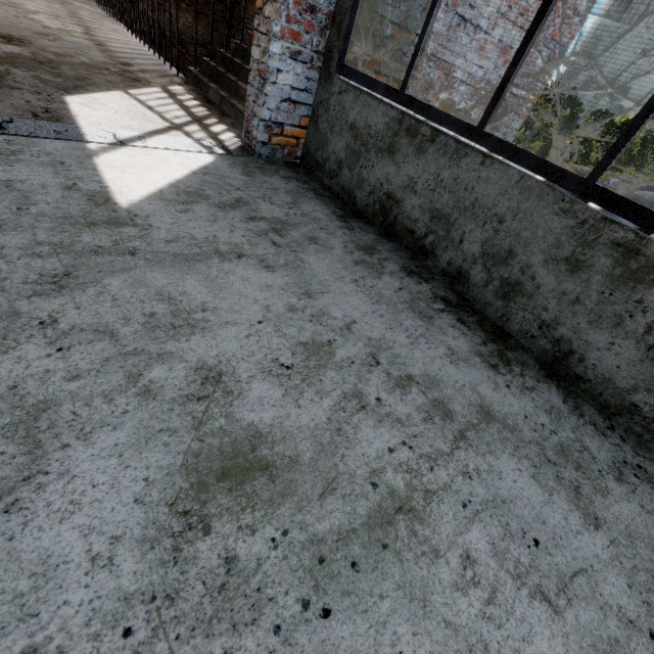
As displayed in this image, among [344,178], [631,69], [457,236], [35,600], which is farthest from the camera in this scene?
[631,69]

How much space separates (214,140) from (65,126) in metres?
1.13

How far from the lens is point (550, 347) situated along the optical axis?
1.97 metres

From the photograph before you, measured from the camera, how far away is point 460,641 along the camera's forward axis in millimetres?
877

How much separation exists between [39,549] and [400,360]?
1393 millimetres

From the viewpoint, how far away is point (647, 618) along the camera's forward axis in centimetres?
106

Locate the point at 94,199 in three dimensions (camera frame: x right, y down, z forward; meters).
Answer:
(-1.32, -0.72, 1.85)

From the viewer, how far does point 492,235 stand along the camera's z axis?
2.08 metres

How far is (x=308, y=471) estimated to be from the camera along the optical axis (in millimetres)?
1088

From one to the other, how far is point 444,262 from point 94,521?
7.64ft

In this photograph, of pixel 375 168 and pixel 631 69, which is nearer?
pixel 375 168

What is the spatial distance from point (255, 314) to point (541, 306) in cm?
167

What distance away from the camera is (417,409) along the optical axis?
143 centimetres

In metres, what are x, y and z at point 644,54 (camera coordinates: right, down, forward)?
(54.40, -46.69, 56.06)

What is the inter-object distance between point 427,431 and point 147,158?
2.65m

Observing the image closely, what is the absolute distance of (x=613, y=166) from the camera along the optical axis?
1842 centimetres

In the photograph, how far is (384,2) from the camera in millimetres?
2828

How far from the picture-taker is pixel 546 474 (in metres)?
1.37

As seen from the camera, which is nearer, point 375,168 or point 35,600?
point 35,600

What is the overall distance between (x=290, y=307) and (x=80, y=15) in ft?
25.4

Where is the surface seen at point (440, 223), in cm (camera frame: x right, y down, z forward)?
(81, -74, 233)

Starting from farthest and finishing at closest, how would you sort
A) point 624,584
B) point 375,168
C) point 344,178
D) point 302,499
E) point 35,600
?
1. point 344,178
2. point 375,168
3. point 624,584
4. point 302,499
5. point 35,600

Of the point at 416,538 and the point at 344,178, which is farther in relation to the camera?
the point at 344,178
